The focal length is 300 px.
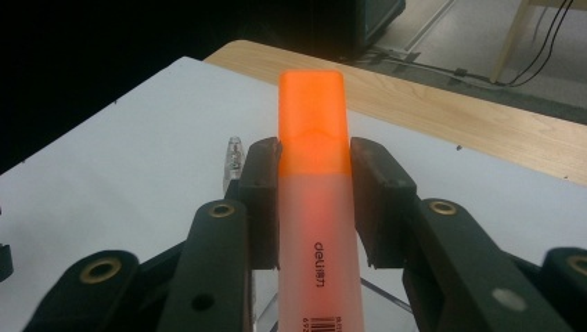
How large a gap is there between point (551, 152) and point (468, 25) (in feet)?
6.223

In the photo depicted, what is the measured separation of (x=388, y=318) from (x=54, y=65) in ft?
2.106

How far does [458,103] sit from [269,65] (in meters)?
0.260

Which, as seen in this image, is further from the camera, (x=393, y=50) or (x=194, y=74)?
(x=393, y=50)

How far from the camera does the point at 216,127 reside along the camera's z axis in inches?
13.44

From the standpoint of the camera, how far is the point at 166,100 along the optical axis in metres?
0.393

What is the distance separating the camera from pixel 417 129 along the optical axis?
321 mm

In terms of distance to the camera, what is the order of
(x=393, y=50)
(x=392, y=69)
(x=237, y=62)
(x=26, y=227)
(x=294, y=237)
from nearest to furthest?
(x=294, y=237) → (x=26, y=227) → (x=237, y=62) → (x=392, y=69) → (x=393, y=50)

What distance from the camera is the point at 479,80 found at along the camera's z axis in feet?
4.674

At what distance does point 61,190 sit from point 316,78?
0.321 m

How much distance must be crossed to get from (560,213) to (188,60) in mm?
467

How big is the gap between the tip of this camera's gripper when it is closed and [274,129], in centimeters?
21.9

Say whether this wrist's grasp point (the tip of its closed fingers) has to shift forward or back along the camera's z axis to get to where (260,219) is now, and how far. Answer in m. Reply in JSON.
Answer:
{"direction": "back", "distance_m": 0.035}

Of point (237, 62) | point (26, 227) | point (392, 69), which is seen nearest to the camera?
point (26, 227)

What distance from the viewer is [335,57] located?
160.9 cm

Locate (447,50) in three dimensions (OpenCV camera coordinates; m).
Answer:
(0.844, -0.630, 1.631)

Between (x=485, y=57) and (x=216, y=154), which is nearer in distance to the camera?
(x=216, y=154)

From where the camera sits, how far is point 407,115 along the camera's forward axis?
1.105 ft

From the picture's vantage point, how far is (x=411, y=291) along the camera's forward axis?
0.074m

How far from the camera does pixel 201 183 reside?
289mm

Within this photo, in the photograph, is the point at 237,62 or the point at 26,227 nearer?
the point at 26,227

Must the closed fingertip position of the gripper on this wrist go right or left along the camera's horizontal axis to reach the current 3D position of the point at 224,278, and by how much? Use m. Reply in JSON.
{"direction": "left", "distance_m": 0.021}

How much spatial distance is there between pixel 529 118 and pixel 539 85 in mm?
1393

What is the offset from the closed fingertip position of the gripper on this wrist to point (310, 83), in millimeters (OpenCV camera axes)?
(-2, -38, 4)

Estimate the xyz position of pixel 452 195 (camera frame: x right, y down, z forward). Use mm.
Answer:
(128, 24, 241)

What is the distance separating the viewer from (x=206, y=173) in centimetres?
29.6

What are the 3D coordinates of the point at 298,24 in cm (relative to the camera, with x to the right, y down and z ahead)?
(2.2, -60.8, 128.6)
